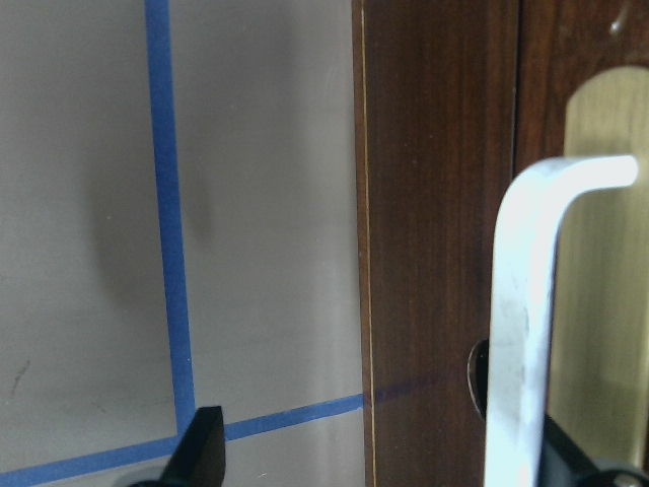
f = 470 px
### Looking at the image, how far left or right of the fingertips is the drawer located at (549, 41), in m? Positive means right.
+0.056

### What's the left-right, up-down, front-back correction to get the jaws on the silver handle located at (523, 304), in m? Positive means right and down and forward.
(+0.032, -0.050, -0.049)

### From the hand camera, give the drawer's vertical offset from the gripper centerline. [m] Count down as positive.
-0.122

